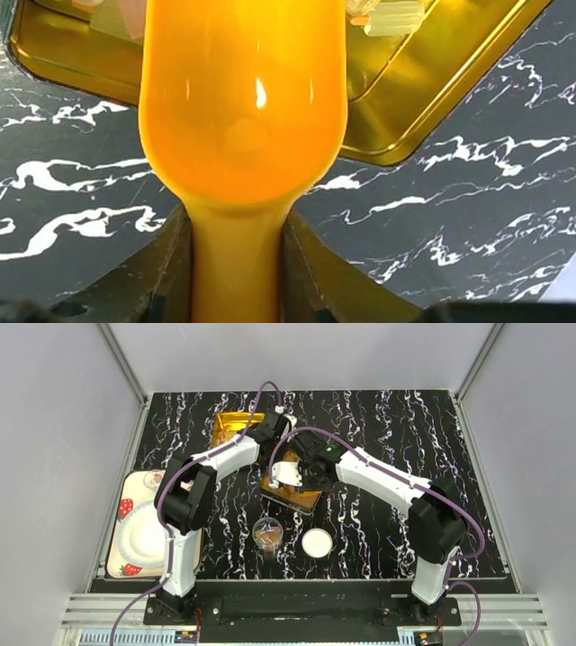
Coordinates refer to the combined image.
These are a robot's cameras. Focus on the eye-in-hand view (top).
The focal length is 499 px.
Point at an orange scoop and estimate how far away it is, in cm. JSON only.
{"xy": [244, 58], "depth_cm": 11.6}
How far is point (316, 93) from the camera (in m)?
0.12
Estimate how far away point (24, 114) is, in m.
0.21
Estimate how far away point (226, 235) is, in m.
0.12
